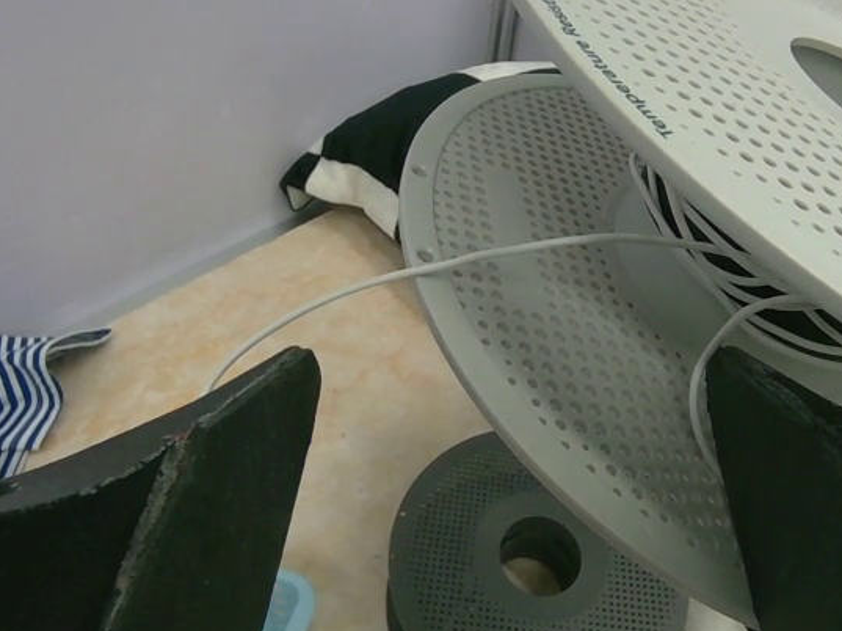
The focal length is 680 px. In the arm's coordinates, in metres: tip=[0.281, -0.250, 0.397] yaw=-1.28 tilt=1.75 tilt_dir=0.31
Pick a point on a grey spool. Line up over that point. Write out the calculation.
Grey spool: at (479, 514)
Where the gripper would land: (511, 363)
Error right in the picture ≈ 0.012 m, ignoring height (the point only appears left of the landing spot because of the viewpoint)
Error up in the picture ≈ 0.152 m, ignoring height (the point only appears below the landing spot because of the viewpoint)
Picture right, in the arm's axes = (cos(yaw), sin(yaw)) = (cos(-1.28), sin(-1.28)) = (0.287, -0.958)
Picture up, in the arm's axes = (-sin(yaw), cos(yaw)) = (0.958, 0.287)
Move = error right × picture right + error up × picture up = 0.012 × (0.287, -0.958) + 0.152 × (0.958, 0.287) = (0.149, 0.032) m
Goal = tip + move = (0.281, -0.250) + (0.149, 0.032) = (0.430, -0.218) m
Distance to move = √(0.149² + 0.032²) = 0.152 m
Lined up to begin with (within 0.02 m)? 0.152 ≥ 0.02, so no
